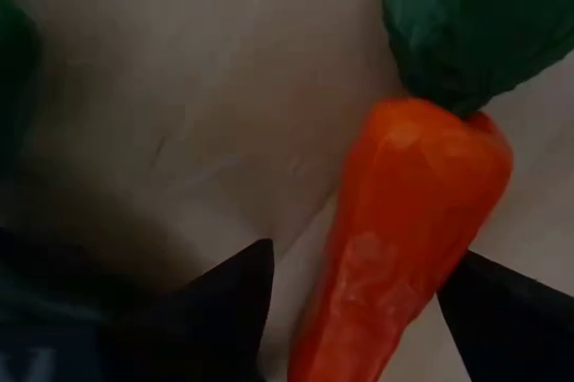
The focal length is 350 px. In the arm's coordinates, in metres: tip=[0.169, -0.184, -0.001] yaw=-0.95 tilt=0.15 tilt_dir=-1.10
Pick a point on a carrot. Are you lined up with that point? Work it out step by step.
Carrot: at (409, 224)
Where the gripper would land: (356, 256)
Gap right in the picture ≈ 0.004 m
Gap up in the picture ≈ 0.026 m
Picture right, in the arm's axes = (cos(yaw), sin(yaw)) = (cos(-0.95), sin(-0.95)) = (0.582, -0.813)
Picture up, in the arm's axes = (-sin(yaw), cos(yaw)) = (0.813, 0.582)
Move = gap right · picture right + gap up · picture up = 0.004 · (0.582, -0.813) + 0.026 · (0.813, 0.582) = (0.023, 0.012) m
New position = tip + move = (0.169, -0.184) + (0.023, 0.012) = (0.192, -0.172) m
Length of the move = √(0.023² + 0.012²) = 0.026 m
Lined up (within 0.02 m)? 0.026 ≥ 0.02, so no
